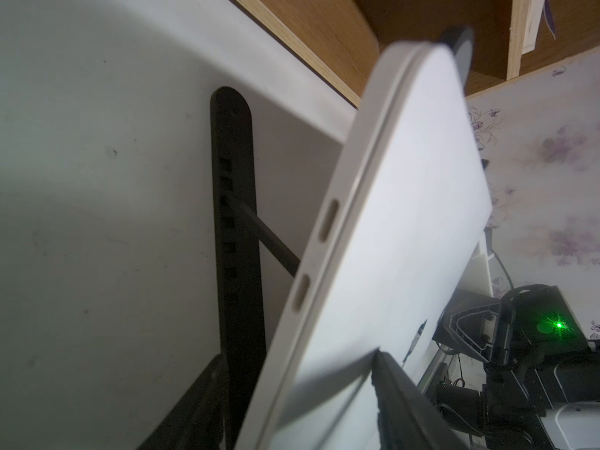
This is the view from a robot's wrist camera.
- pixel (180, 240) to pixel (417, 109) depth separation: 7.4 cm
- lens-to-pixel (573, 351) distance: 29.9 cm
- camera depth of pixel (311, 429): 8.2 cm
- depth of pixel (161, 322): 12.1 cm
